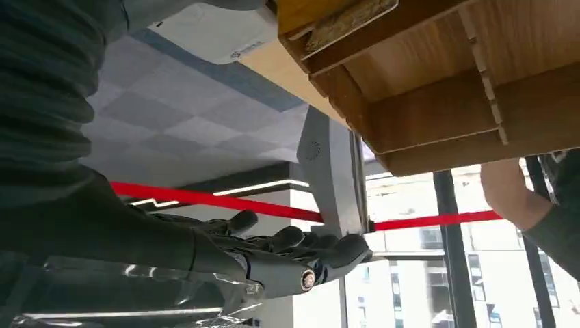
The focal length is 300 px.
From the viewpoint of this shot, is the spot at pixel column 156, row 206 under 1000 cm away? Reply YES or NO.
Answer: YES
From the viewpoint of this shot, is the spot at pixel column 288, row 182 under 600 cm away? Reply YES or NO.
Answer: YES
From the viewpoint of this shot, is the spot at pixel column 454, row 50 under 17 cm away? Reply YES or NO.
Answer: NO
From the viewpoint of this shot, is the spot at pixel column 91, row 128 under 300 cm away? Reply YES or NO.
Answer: YES
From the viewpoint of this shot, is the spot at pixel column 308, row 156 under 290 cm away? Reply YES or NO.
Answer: YES
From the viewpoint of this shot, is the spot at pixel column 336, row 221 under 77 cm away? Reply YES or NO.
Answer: NO
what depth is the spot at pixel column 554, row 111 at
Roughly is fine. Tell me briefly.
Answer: In camera coordinates, the spot at pixel column 554, row 111 has a depth of 21 cm.
